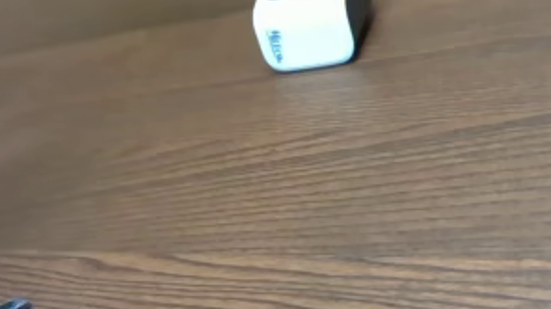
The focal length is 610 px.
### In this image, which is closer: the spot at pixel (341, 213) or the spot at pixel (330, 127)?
The spot at pixel (341, 213).

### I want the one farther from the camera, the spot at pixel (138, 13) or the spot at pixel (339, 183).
The spot at pixel (138, 13).

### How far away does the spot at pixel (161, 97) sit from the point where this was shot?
Around 61.6 cm.

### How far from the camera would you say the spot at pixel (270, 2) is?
Around 52.9 cm.

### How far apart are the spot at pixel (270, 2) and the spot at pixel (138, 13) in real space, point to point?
Around 34.9 cm.

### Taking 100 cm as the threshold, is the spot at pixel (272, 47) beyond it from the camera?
No.

